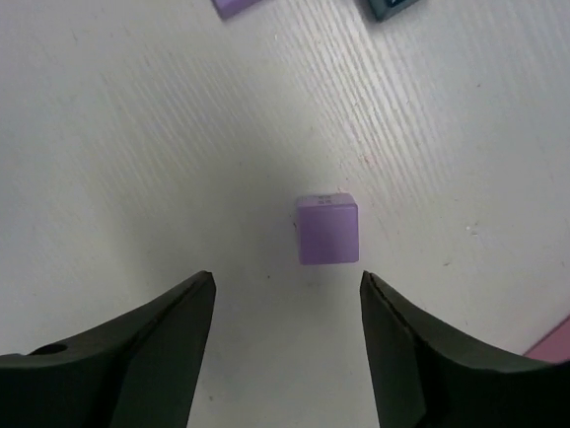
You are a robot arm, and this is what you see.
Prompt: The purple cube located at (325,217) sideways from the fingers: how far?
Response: 0.7 in to the right to line up with the purple cube located at (325,217).

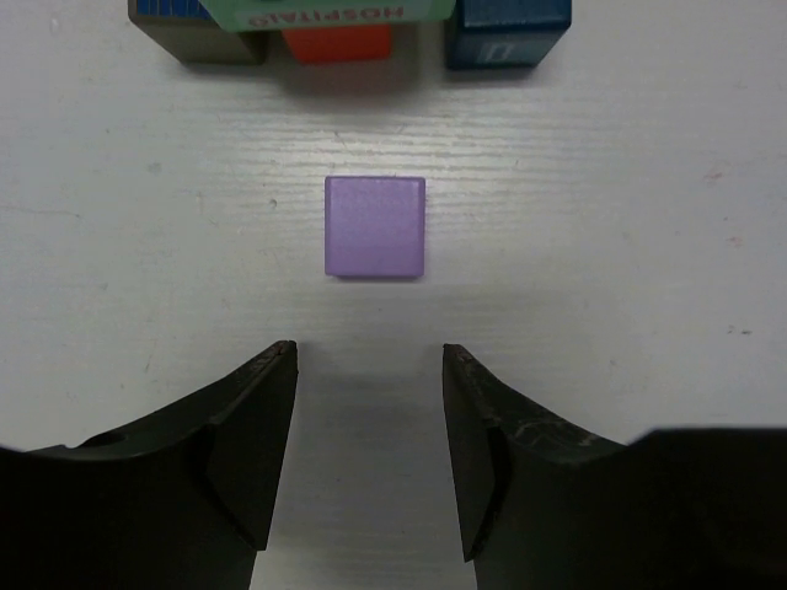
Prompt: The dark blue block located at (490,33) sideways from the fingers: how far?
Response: 1.3 in to the right to line up with the dark blue block located at (490,33).

